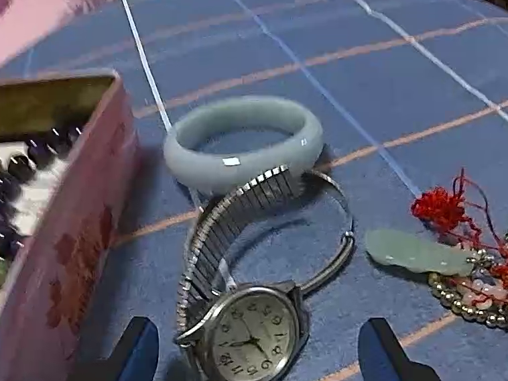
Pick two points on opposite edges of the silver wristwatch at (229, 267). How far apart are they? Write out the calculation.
Actual span ≈ 4.4 cm
Opposite edges: (187, 245), (304, 307)
Span in the image = √((304 - 187)² + (307 - 245)²) = 132 px
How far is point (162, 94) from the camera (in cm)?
23.8
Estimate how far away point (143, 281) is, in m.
0.156
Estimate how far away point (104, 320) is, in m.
0.145
